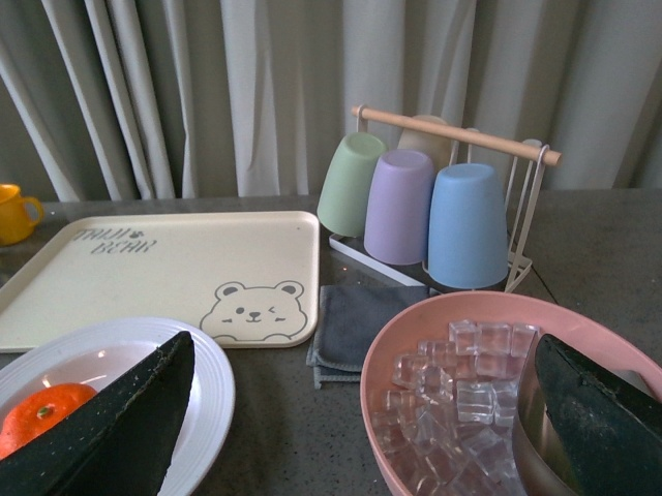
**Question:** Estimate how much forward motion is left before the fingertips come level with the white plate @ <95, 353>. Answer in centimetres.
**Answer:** 20.0 cm

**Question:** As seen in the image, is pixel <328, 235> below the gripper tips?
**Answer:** no

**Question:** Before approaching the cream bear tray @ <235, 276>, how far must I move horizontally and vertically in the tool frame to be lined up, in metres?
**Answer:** left: 0.127 m and down: 0.210 m

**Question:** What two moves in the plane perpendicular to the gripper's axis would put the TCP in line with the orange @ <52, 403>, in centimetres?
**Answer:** left: 20.7 cm and down: 16.9 cm

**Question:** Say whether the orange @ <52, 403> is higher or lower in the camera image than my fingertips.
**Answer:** lower

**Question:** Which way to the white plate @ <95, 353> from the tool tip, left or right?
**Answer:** left

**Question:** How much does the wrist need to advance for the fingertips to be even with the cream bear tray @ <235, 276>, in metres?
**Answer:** 0.349 m

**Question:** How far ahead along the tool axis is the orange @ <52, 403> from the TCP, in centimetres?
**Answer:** 12.2 cm

